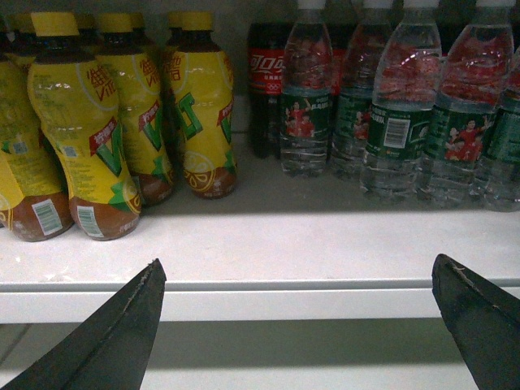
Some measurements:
Query: Which side of the fingers is the cola bottle at (264,81) on, and how far over, in cm? Tell me briefly.
Result: It's 0.9 cm to the left.
Query: How deep is the cola bottle at (264,81) relative to the fingertips, in the gripper's pointing direction, in cm? Tell me briefly.
Result: That'd be 39.9 cm.
